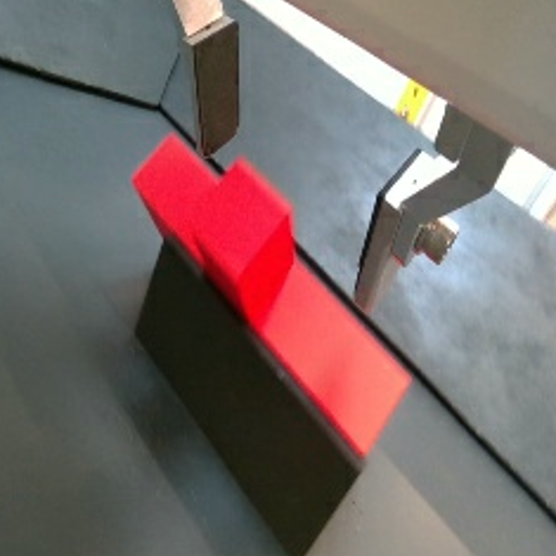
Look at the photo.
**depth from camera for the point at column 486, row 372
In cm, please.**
34.8

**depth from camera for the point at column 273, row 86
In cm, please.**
49.5

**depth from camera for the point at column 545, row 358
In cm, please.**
35.1

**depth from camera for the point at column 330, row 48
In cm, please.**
56.1

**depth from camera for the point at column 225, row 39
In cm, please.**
13.8

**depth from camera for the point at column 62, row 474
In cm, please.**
13.1

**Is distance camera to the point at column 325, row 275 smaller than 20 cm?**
no

